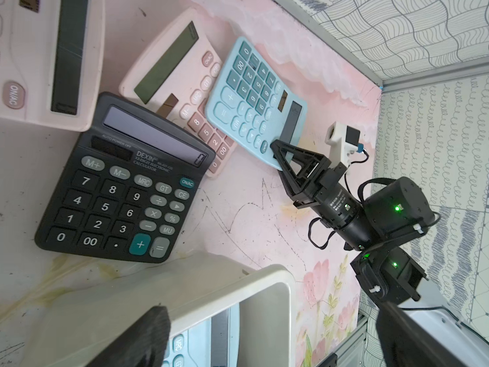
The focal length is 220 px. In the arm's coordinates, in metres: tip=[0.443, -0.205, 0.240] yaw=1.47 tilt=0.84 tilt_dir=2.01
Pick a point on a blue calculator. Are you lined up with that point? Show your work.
Blue calculator: pixel (254, 109)
Where the gripper would land, going straight down: (143, 231)
Gap right in the image ≈ 0.138 m
Gap up in the image ≈ 0.144 m
Image right, in the arm's axes = (cos(yaw), sin(yaw)) = (cos(1.47), sin(1.47)) = (0.101, 0.995)
Image up, in the arm's axes = (-sin(yaw), cos(yaw)) = (-0.995, 0.101)
Move = gap right × image right + gap up × image up = 0.138 × (0.101, 0.995) + 0.144 × (-0.995, 0.101) = (-0.129, 0.152) m
Goal = tip + move = (0.443, -0.205) + (-0.129, 0.152) = (0.314, -0.053) m
Distance to move = √((-0.129)² + 0.152²) = 0.199 m
Lined up (within 0.02 m)? 0.199 ≥ 0.02, so no
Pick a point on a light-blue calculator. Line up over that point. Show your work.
Light-blue calculator: pixel (201, 351)
Where the gripper would land, going straight down: (143, 231)
Gap right in the image ≈ 0.041 m
Gap up in the image ≈ -0.125 m
Image right, in the arm's axes = (cos(yaw), sin(yaw)) = (cos(1.47), sin(1.47)) = (0.101, 0.995)
Image up, in the arm's axes = (-sin(yaw), cos(yaw)) = (-0.995, 0.101)
Move = gap right × image right + gap up × image up = 0.041 × (0.101, 0.995) + (-0.125) × (-0.995, 0.101) = (0.129, 0.028) m
Goal = tip + move = (0.443, -0.205) + (0.129, 0.028) = (0.572, -0.177) m
Distance to move = √(0.129² + 0.028²) = 0.132 m
Lined up already (within 0.02 m)? 0.132 ≥ 0.02, so no
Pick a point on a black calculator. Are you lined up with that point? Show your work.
Black calculator: pixel (136, 168)
Where the gripper would land, going straight down: (143, 231)
Gap right in the image ≈ -0.007 m
Gap up in the image ≈ 0.065 m
Image right, in the arm's axes = (cos(yaw), sin(yaw)) = (cos(1.47), sin(1.47)) = (0.101, 0.995)
Image up, in the arm's axes = (-sin(yaw), cos(yaw)) = (-0.995, 0.101)
Move = gap right × image right + gap up × image up = -0.007 × (0.101, 0.995) + 0.065 × (-0.995, 0.101) = (-0.065, 0.000) m
Goal = tip + move = (0.443, -0.205) + (-0.065, 0.000) = (0.378, -0.205) m
Distance to move = √((-0.065)² + 0.000²) = 0.065 m
Lined up (within 0.02 m)? 0.065 ≥ 0.02, so no
